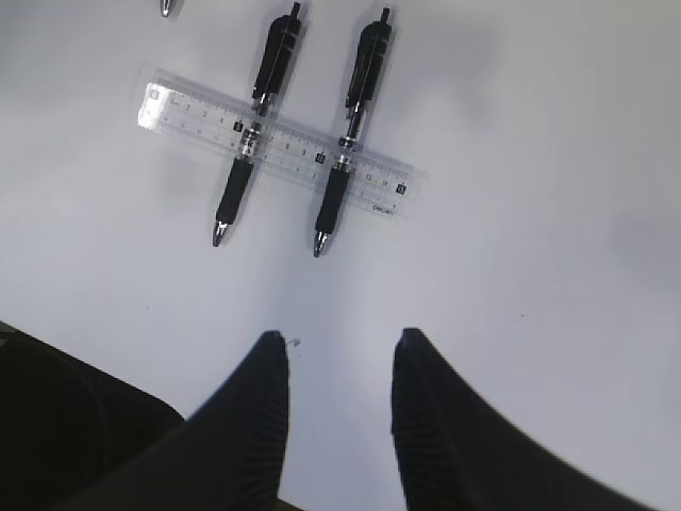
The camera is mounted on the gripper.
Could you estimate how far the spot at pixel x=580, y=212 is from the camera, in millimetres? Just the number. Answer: 311
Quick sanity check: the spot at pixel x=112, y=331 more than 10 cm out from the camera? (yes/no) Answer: yes
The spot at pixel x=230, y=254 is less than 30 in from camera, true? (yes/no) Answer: yes
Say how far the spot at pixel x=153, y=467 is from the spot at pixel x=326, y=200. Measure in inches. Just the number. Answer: 9.6
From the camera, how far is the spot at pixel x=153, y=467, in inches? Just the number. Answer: 2.7
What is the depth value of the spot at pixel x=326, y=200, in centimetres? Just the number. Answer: 30.6
